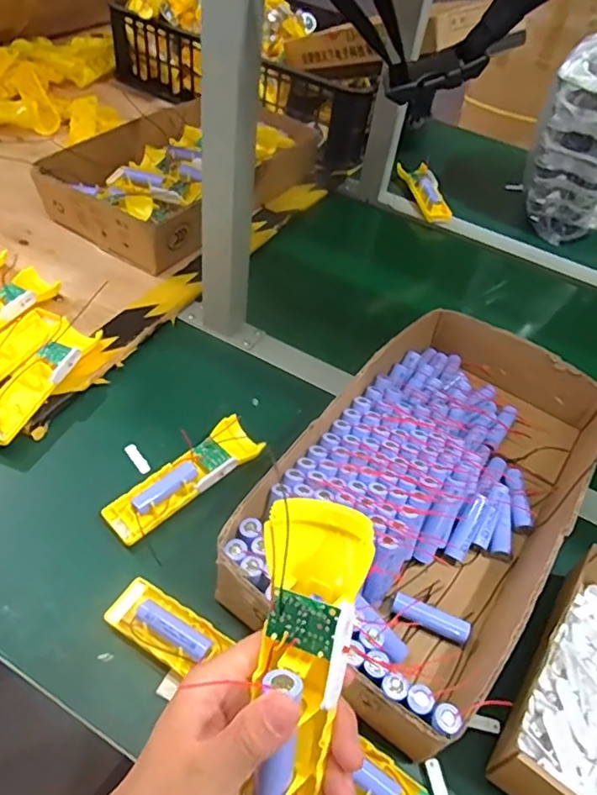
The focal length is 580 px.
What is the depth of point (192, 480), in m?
0.540
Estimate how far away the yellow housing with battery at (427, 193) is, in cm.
101.1
